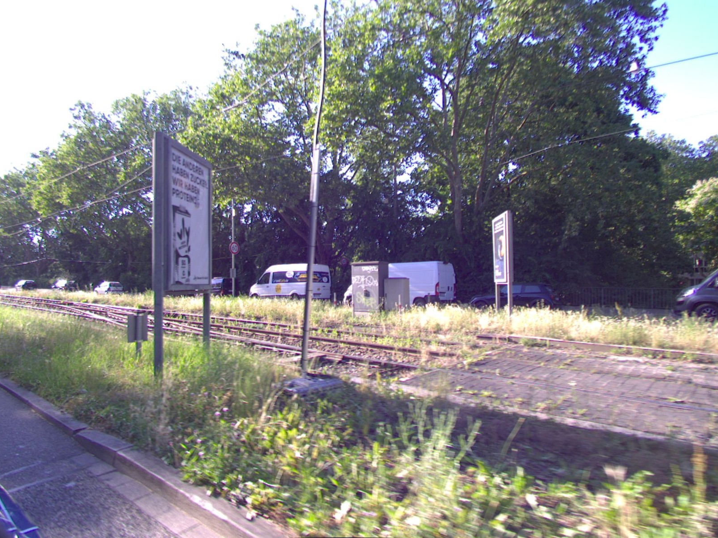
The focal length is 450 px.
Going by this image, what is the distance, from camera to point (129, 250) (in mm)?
53258

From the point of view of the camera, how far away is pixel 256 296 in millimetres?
15821

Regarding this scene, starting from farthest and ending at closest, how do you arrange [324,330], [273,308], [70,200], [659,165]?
[70,200]
[659,165]
[273,308]
[324,330]

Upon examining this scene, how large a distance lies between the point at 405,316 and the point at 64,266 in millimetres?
64703

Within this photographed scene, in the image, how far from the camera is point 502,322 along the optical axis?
11.6m

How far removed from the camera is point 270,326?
1523cm

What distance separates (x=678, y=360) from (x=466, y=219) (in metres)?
19.3

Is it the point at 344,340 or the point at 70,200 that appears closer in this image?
the point at 344,340

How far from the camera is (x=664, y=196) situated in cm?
2372

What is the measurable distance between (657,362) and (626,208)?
14.9 m

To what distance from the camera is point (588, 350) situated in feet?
31.6

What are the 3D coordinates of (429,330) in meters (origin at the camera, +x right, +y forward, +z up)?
(1.95, 12.47, -1.64)

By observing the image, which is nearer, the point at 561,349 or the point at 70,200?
the point at 561,349

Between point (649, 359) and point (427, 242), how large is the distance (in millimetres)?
19769

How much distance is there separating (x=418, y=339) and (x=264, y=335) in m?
4.60

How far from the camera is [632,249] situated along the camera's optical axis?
2993cm

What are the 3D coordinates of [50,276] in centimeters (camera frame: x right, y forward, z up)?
(-4855, 6932, -117)

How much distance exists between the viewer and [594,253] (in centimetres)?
2742

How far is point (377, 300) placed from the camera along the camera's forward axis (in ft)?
50.7

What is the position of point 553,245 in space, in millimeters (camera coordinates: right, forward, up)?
(10761, 25125, 1259)

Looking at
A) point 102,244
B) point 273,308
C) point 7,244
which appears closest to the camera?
point 273,308

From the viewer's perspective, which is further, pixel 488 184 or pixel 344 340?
pixel 488 184

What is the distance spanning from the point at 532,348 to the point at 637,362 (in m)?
1.96
